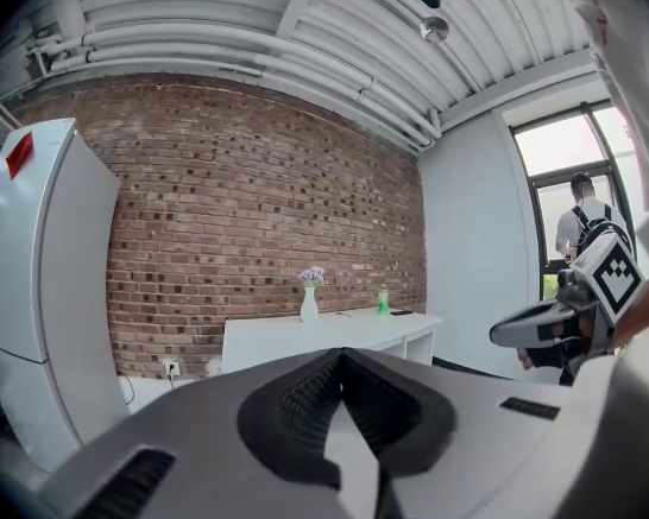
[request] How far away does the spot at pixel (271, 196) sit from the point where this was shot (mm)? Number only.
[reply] 1150
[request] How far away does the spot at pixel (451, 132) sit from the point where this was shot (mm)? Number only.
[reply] 1541
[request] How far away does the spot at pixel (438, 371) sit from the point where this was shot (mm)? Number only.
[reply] 67
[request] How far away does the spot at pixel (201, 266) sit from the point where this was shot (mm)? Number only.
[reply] 937
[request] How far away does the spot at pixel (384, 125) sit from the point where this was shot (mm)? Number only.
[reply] 1510
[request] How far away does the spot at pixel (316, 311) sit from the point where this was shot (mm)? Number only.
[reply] 1011
